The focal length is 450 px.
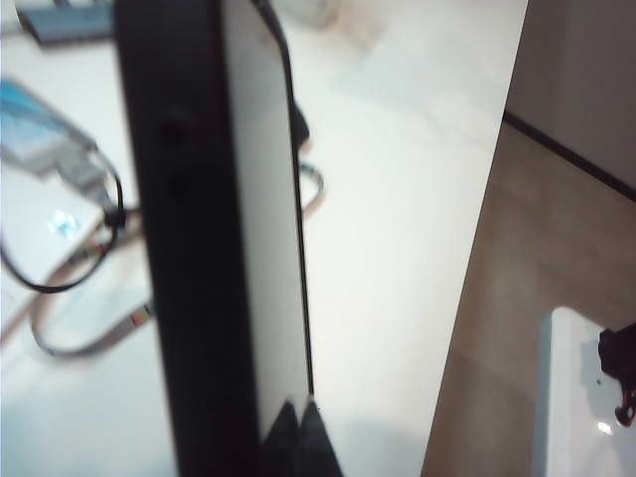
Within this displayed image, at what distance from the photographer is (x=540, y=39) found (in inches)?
77.66

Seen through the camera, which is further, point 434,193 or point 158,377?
point 434,193

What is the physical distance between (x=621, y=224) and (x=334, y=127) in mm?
2150

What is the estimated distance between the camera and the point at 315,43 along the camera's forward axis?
2.110ft

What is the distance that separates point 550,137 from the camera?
222.3 centimetres

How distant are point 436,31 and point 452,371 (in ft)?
3.070

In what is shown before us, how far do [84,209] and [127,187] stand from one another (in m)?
0.044

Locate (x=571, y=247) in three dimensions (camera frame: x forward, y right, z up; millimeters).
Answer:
(1906, 1031, -35)

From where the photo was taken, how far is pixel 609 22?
1.823m

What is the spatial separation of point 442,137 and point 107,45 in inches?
16.75

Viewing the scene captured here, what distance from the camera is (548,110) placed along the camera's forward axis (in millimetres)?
2152

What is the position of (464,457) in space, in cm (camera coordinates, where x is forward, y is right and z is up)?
(119.9, 36.5, -57.7)

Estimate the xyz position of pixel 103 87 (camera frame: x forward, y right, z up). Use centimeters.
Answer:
(44.9, -22.0, 15.0)

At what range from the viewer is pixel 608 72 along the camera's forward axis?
1941 millimetres

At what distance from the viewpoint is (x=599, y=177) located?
2.243 m

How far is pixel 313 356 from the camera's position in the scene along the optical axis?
368mm

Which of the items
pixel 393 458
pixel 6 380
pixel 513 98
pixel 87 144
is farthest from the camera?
pixel 513 98

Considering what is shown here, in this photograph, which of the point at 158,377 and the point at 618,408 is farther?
the point at 618,408

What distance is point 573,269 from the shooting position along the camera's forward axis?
5.993ft

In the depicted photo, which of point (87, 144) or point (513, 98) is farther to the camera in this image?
point (513, 98)

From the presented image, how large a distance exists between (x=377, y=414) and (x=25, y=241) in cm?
29.3

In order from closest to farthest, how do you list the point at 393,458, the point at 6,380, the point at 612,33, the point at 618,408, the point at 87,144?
the point at 6,380 < the point at 393,458 < the point at 87,144 < the point at 618,408 < the point at 612,33

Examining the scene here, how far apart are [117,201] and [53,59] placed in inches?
7.30
